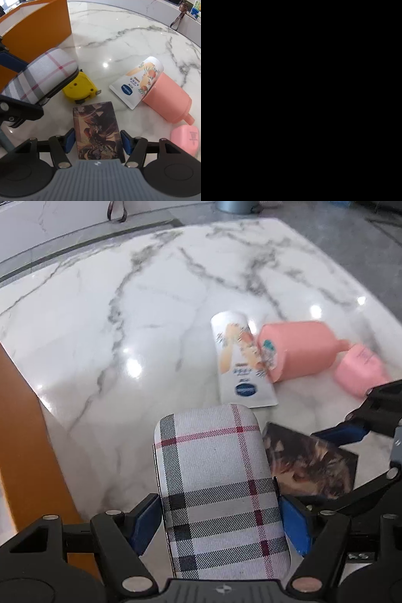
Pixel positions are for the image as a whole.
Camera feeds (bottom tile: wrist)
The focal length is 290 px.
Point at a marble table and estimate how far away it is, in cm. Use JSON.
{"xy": [144, 327], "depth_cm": 31.7}
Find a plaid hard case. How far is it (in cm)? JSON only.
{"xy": [221, 482], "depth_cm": 14.1}
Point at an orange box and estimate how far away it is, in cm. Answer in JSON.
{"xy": [25, 427], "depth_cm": 18.3}
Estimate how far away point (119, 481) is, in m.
0.239
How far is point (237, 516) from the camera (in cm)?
13.5
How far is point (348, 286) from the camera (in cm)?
40.5
